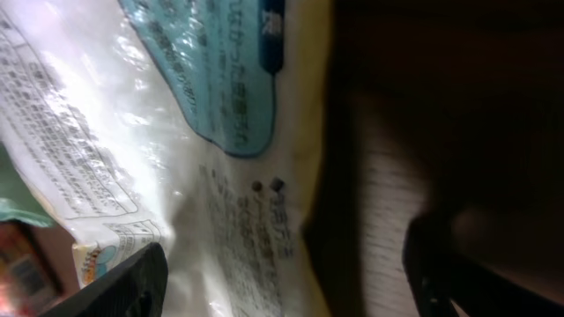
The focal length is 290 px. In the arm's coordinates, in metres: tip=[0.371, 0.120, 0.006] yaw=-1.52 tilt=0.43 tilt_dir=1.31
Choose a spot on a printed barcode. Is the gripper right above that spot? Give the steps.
Printed barcode: pixel (26, 273)
Going straight down, the gripper lands at: (298, 233)
Error right in the picture ≈ -0.201 m
Error up in the picture ≈ -0.080 m
Picture right, in the arm's axes = (cos(yaw), sin(yaw)) = (cos(-1.52), sin(-1.52)) = (0.051, -0.999)
Picture up, in the arm's axes = (-sin(yaw), cos(yaw)) = (0.999, 0.051)
Move = error right × picture right + error up × picture up = -0.201 × (0.051, -0.999) + (-0.080) × (0.999, 0.051) = (-0.090, 0.197) m
New position = tip + move = (0.371, 0.120) + (-0.090, 0.197) = (0.281, 0.317) m
Distance to move = √((-0.090)² + 0.197²) = 0.217 m
Lined up (within 0.02 m)? 0.217 ≥ 0.02, so no
